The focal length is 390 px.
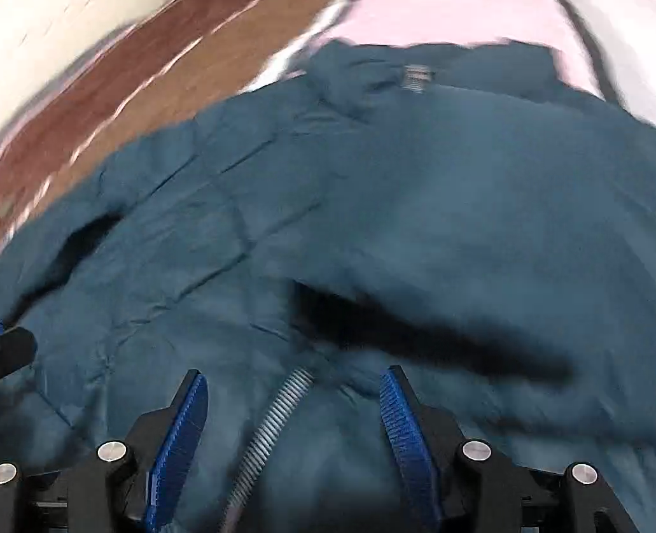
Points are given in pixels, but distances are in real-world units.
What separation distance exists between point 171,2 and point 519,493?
1.307m

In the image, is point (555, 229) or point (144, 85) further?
point (144, 85)

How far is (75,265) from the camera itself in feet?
0.864

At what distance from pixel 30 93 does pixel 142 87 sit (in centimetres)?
58.5

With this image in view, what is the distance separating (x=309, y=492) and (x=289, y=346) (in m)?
0.071

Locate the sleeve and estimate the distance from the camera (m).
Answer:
(522,258), 0.155 m

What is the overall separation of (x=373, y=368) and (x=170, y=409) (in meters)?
0.097

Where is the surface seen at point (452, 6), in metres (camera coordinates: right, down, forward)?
(0.187, -0.372, 0.448)

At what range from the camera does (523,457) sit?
0.127 m

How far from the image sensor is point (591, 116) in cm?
21.5

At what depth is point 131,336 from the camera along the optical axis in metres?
0.200

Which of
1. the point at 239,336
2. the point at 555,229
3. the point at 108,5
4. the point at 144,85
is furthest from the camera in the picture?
the point at 108,5

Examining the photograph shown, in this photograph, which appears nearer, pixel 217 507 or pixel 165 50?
pixel 217 507

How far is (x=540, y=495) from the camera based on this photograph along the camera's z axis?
6.5cm

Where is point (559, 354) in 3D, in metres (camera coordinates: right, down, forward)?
(0.092, 0.033, 0.131)

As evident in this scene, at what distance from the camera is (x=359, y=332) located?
0.176 m

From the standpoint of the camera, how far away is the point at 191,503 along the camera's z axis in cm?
14.3

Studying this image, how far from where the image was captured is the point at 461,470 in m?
0.072
